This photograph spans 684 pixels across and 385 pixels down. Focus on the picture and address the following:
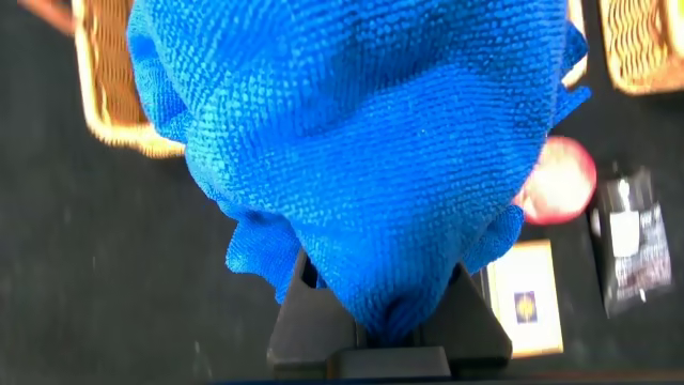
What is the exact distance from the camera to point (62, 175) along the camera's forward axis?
324 millimetres

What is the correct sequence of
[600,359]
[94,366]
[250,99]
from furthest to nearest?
[600,359]
[94,366]
[250,99]

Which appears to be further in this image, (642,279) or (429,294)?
(642,279)

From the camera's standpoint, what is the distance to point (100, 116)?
0.26 meters

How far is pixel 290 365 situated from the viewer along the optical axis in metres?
0.07

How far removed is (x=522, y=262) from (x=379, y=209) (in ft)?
1.02

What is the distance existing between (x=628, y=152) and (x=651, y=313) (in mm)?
160

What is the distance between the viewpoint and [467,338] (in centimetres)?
7.0

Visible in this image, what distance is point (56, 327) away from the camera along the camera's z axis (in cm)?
31.1

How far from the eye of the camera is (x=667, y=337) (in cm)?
33.3

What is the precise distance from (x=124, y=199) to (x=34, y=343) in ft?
0.49

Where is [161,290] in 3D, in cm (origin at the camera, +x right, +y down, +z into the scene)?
(-16.1, 9.2, 31.8)

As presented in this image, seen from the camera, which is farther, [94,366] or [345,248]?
[94,366]

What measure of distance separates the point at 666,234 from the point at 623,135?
0.11 m

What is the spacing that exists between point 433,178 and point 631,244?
352 mm

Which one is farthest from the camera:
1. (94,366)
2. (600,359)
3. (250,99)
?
(600,359)

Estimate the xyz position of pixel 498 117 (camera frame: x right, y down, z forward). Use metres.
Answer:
(0.031, -0.014, 0.064)

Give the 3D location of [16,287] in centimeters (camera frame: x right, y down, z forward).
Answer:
(-29.2, 8.8, 31.3)

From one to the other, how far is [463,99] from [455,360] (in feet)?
0.16

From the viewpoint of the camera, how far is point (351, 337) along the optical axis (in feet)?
0.23

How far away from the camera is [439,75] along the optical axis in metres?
0.06

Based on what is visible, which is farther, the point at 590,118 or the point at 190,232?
the point at 590,118

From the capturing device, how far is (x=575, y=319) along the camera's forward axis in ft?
1.09
